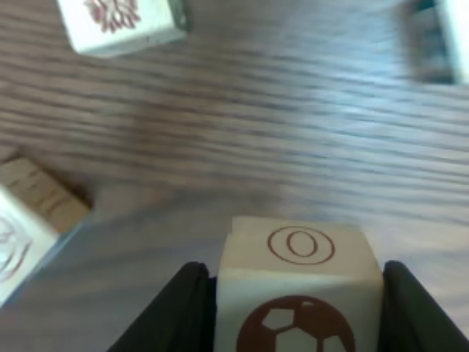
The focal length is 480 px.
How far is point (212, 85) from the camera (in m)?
0.17
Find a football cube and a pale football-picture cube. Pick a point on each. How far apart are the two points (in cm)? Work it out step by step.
Football cube: at (298, 330), depth ≈ 8.0 cm
Pale football-picture cube: at (298, 289), depth ≈ 8.1 cm
Offset across the image ≈ 0.7 cm
Depth offset = 8.1 − 8.0 = 0.1 cm
Straight-line distance = √(offset across the image² + depth offset²) = √(0.7² + 0.1²) = 0.7 cm
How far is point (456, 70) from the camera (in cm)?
14.3
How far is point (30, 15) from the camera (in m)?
0.16
